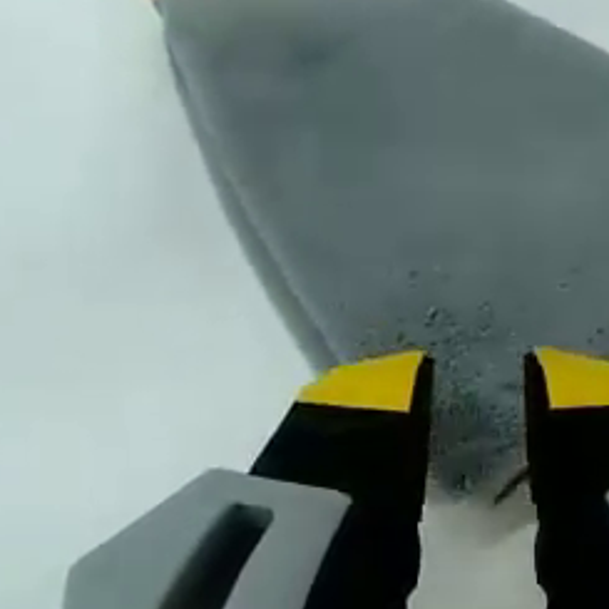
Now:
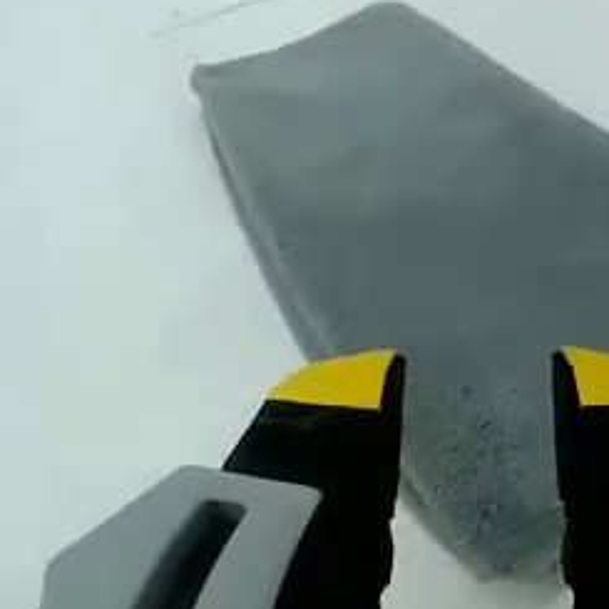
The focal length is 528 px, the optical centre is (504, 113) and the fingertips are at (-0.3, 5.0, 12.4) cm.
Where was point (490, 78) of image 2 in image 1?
out of view
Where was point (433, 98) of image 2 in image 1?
[400, 10]
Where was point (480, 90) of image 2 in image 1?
[448, 2]
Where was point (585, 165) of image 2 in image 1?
[556, 69]
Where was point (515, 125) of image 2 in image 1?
[484, 33]
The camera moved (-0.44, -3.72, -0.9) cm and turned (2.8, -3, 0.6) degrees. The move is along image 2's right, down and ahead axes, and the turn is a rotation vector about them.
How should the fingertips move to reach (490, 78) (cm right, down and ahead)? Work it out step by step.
Same point in image 1: out of view, so can't triangulate
Estimated depth ≈ 33.7 cm
Right of the camera = (x - centre x) × depth / focal length = (490 - 504) × 33.7 / 528 = -0.9 cm
Down from the camera = (y - centre y) × depth / focal length = (78 - 113) × 33.7 / 528 = -2.2 cm
From the fingertips = (right, down, depth) - fingertips = (-0.9, -2.2, 33.7) - (-0.3, 5.0, 12.4) = (-0.6, -7.2, 21.3) cm
Would closing now pinch that exact spot? no
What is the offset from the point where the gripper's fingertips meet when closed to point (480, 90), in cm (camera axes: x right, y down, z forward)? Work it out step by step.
Same point in image 1: (448, 2)
Lens distortion: small
With the camera's turn undone = (448, 2) rotated by (-2.8, 3, -0.6) degrees = (475, 30)
Parallax in y = 30 - 90 = -60 px
Pixels from centre = 30 - 113 = -83 px
Depth = (focal length × move down - pixels from centre × move ahead) / parallax = (528 × (-3.72) - (-83) × (-0.9)) / (-60) = (-1964.16 - 74.7) / (-60) = -2038.86 / (-60) = 34.0 cm
Right of the camera = (x - centre x) × depth / focal length = (480 - 504) × 34.0 / 528 = -1.5 cm
Down from the camera = (y - centre y) × depth / focal length = (90 - 113) × 34.0 / 528 = -1.5 cm
From the fingertips = (right, down, depth) - fingertips = (-1.5, -1.5, 34.0) - (-0.3, 5.0, 12.4) = (-1.2, -6.5, 21.6) cm
Would closing now pinch that exact spot? no
